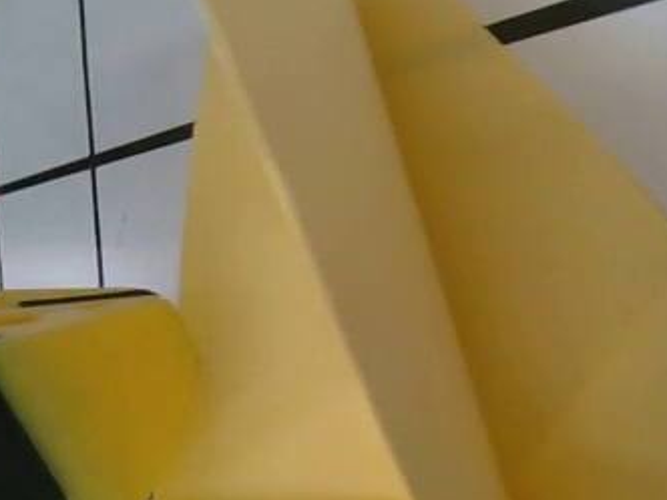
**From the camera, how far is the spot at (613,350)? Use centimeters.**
11.0 cm.

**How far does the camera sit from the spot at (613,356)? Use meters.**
0.110 m.

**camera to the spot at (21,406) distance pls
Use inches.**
4.0 in.

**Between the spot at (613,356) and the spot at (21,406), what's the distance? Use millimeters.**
79 mm.

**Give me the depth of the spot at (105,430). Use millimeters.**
114 mm.

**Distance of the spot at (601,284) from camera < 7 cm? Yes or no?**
No.

